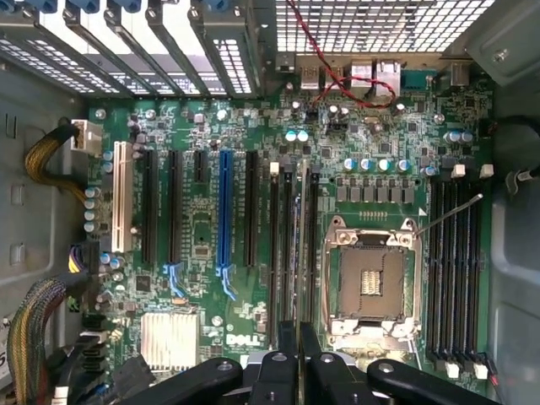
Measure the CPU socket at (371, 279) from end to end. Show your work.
Real span ≈ 8.8 cm
Opposite edges: (369, 343), (373, 229)
Apparent span = √((373 - 369)² + (343 - 229)²) = 114 px
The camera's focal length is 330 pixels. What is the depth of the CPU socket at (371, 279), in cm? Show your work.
Distance from the camera = focal length · real span / apparent span = 330 · 8.8 / 114 = 25.5 cm
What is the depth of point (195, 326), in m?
0.258
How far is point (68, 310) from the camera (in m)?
0.246
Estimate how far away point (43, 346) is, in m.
0.198
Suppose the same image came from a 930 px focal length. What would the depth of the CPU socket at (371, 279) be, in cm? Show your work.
Distance from the camera = focal length · real span / apparent span = 930 · 8.8 / 114 = 71.8 cm
